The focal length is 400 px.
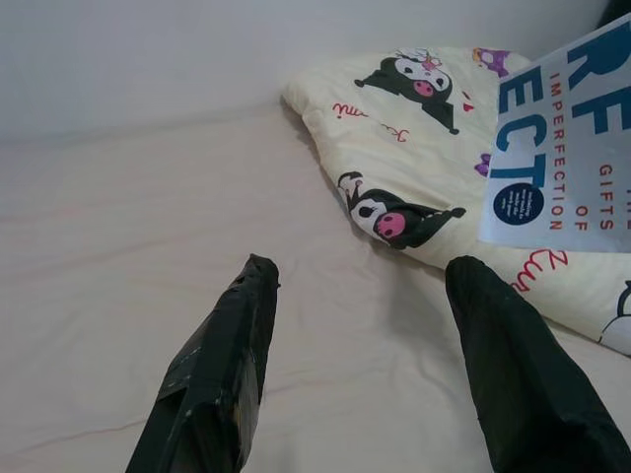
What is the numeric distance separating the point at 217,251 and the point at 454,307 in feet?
1.668

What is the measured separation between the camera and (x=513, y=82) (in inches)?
12.84

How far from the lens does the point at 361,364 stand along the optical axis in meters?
0.466

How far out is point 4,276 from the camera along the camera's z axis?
0.520 m

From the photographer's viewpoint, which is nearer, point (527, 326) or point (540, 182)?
point (527, 326)

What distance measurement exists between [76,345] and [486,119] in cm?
77.4

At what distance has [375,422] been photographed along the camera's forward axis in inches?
16.66

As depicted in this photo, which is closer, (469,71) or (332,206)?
(332,206)

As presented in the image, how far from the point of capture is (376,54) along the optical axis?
0.842 m

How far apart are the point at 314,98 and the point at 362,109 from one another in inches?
3.66

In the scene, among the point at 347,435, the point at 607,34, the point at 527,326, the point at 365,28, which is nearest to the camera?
the point at 527,326

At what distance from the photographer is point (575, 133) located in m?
0.268

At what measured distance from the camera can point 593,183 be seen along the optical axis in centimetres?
25.5

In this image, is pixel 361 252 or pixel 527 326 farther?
pixel 361 252

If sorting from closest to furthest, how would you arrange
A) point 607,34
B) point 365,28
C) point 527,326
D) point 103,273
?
point 527,326 → point 607,34 → point 103,273 → point 365,28

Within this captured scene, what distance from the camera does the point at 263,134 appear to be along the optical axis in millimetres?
801

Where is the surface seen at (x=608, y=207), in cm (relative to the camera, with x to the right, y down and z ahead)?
(17.8, -1.8, 24.5)

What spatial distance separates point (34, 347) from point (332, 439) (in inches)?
13.75

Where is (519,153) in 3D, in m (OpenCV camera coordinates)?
(0.153, -0.063, 0.306)

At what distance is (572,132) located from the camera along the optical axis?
0.886 feet

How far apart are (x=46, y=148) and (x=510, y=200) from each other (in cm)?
82.3

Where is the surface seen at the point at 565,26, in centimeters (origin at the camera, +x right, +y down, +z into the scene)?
(62.6, -53.3, 101.3)

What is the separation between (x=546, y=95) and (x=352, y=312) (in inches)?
12.80
